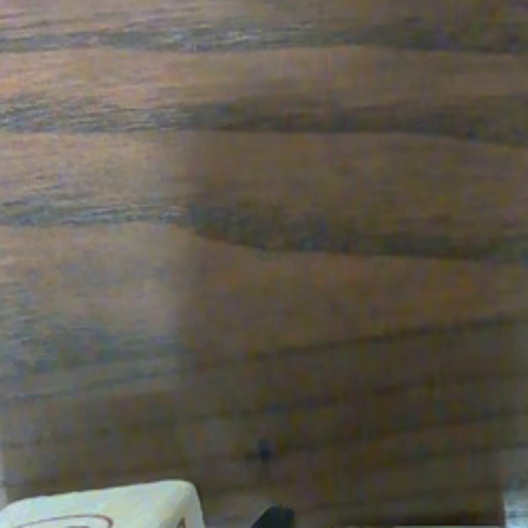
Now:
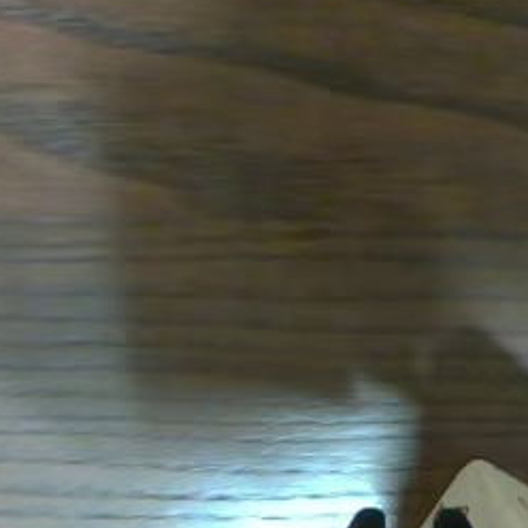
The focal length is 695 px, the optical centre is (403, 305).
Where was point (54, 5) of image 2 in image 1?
out of view
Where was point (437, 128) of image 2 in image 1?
out of view
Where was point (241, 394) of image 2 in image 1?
out of view
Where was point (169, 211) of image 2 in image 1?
out of view
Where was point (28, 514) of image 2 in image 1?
out of view
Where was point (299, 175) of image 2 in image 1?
out of view
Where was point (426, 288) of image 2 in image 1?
out of view
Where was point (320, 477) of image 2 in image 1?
out of view
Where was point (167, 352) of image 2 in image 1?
out of view
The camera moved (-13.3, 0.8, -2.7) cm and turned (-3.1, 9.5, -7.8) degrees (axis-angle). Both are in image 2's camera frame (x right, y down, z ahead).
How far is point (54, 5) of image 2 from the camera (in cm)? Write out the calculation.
Match in image 1: out of view, so can't triangulate
Depth ≈ 9.8 cm
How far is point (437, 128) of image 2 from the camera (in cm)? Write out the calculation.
Match in image 1: out of view, so can't triangulate
Depth ≈ 11.0 cm
